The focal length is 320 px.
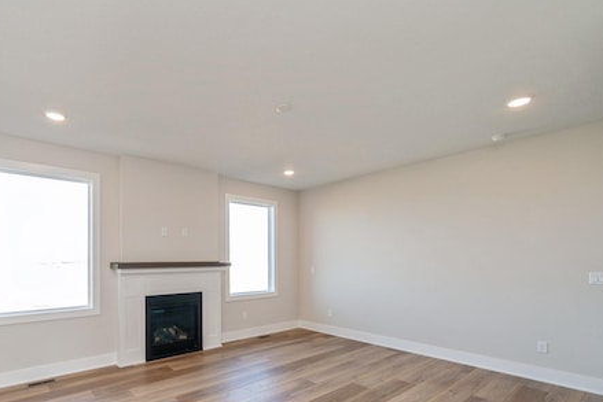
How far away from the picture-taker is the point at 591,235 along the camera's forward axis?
11.9 ft

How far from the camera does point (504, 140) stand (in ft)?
13.5

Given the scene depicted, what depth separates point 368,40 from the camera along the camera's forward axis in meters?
2.13

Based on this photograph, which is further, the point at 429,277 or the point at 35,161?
the point at 429,277

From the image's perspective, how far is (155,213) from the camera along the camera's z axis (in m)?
4.11

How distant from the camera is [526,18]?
2098mm

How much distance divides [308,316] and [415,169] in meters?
3.06

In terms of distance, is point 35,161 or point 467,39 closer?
point 467,39

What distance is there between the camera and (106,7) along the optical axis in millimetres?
1636

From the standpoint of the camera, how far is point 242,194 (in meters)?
5.40

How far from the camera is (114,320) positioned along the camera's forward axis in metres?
3.55

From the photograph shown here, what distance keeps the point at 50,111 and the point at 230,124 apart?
160cm

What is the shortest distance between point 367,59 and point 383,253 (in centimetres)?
328

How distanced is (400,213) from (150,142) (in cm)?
348

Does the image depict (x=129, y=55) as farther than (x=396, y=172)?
No

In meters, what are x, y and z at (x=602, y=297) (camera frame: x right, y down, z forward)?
(2.77, 0.95, 3.51)

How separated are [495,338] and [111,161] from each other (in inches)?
198

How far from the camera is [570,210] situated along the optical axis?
148 inches

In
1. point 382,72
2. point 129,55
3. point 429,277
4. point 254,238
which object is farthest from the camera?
point 254,238

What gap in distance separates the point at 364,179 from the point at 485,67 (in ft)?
9.53

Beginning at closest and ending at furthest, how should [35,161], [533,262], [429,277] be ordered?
[35,161]
[533,262]
[429,277]

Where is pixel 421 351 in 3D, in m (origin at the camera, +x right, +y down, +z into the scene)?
(1.54, 2.06, 4.49)

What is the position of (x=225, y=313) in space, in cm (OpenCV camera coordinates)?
(-123, 180, 484)
